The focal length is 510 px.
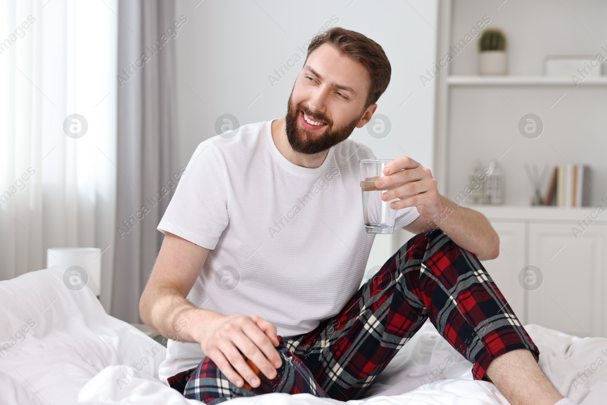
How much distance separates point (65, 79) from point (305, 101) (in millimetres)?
1217

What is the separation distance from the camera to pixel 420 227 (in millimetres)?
1329

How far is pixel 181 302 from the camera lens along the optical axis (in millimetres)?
881

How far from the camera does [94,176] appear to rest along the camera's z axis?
2.18 metres

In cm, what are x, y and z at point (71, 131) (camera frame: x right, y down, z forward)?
(-92, -28, 203)

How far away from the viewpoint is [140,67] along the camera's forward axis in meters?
2.39

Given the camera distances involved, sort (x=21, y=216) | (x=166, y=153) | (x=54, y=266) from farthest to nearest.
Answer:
(x=166, y=153), (x=21, y=216), (x=54, y=266)

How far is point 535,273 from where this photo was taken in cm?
254

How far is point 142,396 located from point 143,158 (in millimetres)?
1894

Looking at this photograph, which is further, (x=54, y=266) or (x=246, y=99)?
(x=246, y=99)

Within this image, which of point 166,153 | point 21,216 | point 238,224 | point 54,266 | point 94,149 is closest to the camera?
point 238,224

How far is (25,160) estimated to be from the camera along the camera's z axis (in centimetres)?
179

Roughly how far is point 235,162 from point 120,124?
137 cm

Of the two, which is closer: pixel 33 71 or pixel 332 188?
pixel 332 188

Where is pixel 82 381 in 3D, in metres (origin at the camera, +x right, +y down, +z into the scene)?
(-0.39, 0.32, 0.91)

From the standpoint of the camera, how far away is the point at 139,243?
237 centimetres

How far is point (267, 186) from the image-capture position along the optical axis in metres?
1.19

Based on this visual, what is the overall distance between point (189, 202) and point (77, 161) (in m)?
1.27

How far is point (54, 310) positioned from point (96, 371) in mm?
252

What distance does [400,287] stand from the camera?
108cm

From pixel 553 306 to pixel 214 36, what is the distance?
7.26 feet

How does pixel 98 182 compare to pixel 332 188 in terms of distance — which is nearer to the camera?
pixel 332 188

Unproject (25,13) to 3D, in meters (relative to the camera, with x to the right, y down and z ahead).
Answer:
(-0.95, -0.65, 1.76)
